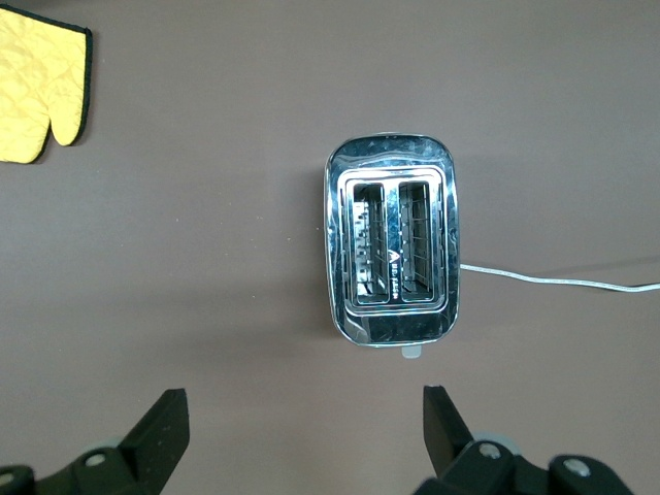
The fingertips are 48.0 centimeters off the table.
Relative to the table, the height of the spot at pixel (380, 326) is 17.9 centimeters.
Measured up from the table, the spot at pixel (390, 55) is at 0.0 centimeters.
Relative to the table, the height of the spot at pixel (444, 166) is 18.2 centimeters.
